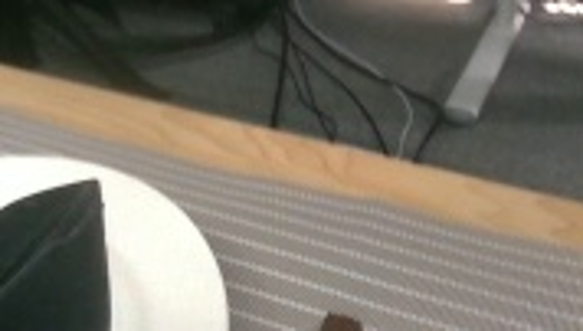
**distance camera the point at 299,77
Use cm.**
157

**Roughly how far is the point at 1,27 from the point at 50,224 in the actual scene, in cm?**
156

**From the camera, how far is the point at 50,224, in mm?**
81

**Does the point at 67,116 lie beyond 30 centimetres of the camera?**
yes

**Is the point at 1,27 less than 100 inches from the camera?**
yes

